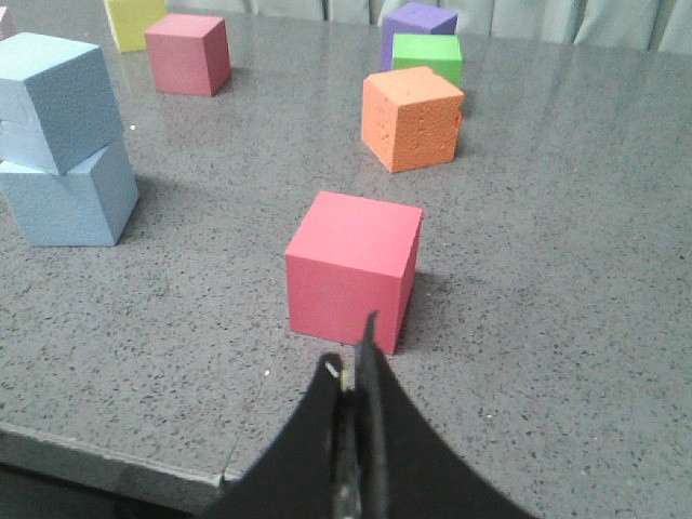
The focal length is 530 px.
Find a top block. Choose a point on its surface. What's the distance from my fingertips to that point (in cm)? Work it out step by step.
Where the fingertips would meet: pixel (356, 393), depth ≈ 11.7 cm
Top block: pixel (58, 107), depth ≈ 31.1 cm
Forward = object depth - fingertip depth = 31.1 - 11.7 = 19.4 cm
Right of the fingertips ≈ -16.7 cm
Down from the fingertips ≈ -11.3 cm
Straight-line distance = √(forward² + right² + down²) = √(19.4² + (-16.7)² + (-11.3)²) = 28.0 cm
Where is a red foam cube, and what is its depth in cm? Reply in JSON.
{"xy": [351, 251], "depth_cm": 27.2}
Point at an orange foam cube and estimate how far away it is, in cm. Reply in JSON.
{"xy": [412, 105], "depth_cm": 40.8}
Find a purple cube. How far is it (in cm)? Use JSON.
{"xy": [414, 18], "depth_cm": 56.3}
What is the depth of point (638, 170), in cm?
45.1
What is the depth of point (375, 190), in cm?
42.2
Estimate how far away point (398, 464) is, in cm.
7.3
